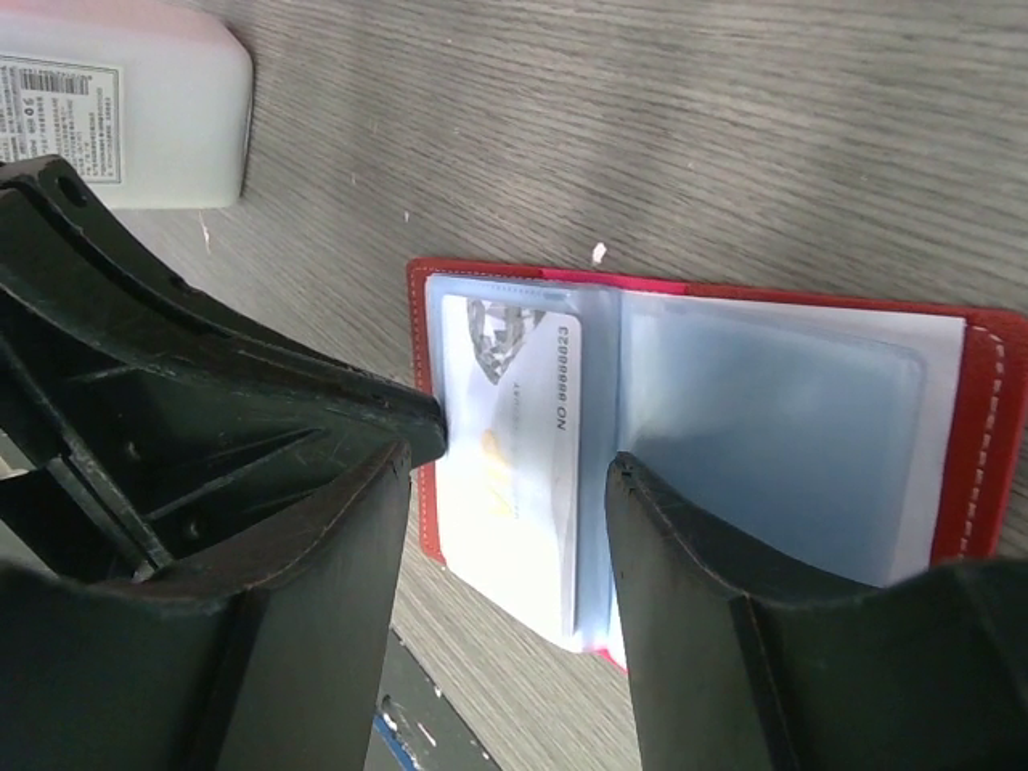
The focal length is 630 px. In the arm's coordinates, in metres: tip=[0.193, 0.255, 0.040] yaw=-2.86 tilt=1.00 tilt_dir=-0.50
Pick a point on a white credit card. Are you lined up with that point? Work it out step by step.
White credit card: pixel (511, 357)
Spot straight below the gripper: (538, 450)
Offset right in the picture ~ -0.009 m
Offset up in the picture ~ 0.022 m
Picture right, in the arm's axes = (cos(yaw), sin(yaw)) = (cos(-2.86), sin(-2.86)) = (-0.961, -0.278)
Picture up, in the arm's axes = (-sin(yaw), cos(yaw)) = (0.278, -0.961)
Move = offset right * picture right + offset up * picture up = -0.009 * (-0.961, -0.278) + 0.022 * (0.278, -0.961) = (0.015, -0.019) m
Target = tip + move = (0.193, 0.255) + (0.015, -0.019) = (0.208, 0.236) m
Length of the move = sqrt(0.015**2 + (-0.019)**2) = 0.024 m
Lined up (within 0.02 m)? 0.024 >= 0.02, so no
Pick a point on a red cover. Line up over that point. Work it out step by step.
Red cover: pixel (993, 368)
Spot straight below the gripper: (538, 450)
Offset right in the picture ~ 0.086 m
Offset up in the picture ~ 0.032 m
Picture right, in the arm's axes = (cos(yaw), sin(yaw)) = (cos(-2.86), sin(-2.86)) = (-0.961, -0.278)
Picture up, in the arm's axes = (-sin(yaw), cos(yaw)) = (0.278, -0.961)
Move = offset right * picture right + offset up * picture up = 0.086 * (-0.961, -0.278) + 0.032 * (0.278, -0.961) = (-0.074, -0.055) m
Target = tip + move = (0.193, 0.255) + (-0.074, -0.055) = (0.119, 0.200) m
Length of the move = sqrt((-0.074)**2 + (-0.055)**2) = 0.092 m
Lined up already (within 0.02 m)? 0.092 >= 0.02, so no
